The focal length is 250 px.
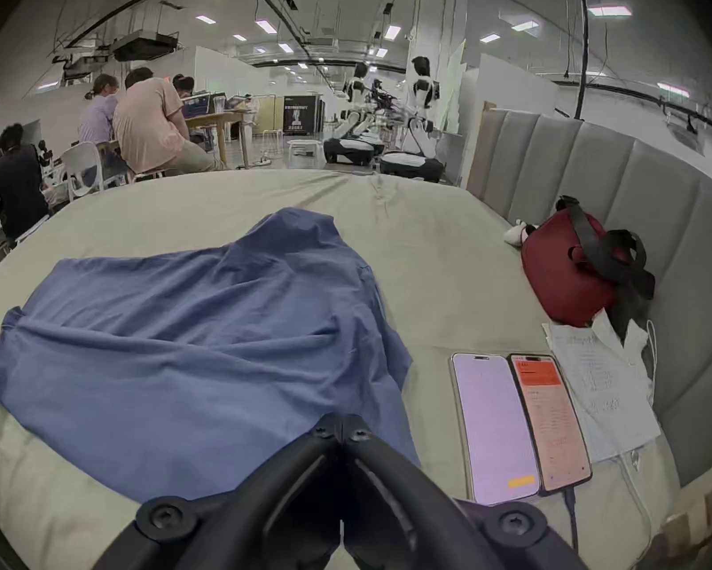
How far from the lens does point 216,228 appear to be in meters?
0.424

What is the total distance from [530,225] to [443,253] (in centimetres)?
23.0

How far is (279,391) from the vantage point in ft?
0.624

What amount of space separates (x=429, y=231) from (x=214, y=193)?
1.865ft

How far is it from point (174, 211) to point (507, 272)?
2.409ft

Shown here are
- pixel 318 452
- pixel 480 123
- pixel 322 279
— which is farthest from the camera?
pixel 480 123

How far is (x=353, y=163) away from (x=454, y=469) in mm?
3714

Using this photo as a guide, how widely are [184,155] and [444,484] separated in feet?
5.817

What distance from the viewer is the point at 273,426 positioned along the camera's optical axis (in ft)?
0.545

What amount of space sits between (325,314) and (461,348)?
0.154 metres

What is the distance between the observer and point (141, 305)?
23.6 cm

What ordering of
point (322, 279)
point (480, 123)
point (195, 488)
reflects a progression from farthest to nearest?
1. point (480, 123)
2. point (322, 279)
3. point (195, 488)

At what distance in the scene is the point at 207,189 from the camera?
0.638m

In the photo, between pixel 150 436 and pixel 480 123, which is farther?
pixel 480 123

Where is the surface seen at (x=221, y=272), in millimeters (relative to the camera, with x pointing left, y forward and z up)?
(175, 299, 19)

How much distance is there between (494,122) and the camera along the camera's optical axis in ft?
2.174

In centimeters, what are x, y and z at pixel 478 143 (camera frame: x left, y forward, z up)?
(-45.2, 78.1, 52.9)

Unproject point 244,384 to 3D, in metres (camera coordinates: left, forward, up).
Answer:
(0.095, 0.190, -0.084)

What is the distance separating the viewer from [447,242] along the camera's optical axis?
0.468 meters

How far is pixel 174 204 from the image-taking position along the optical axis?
1.750ft

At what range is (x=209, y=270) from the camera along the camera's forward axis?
11.84 inches

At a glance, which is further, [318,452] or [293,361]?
[293,361]

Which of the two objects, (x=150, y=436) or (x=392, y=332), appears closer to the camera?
(x=150, y=436)
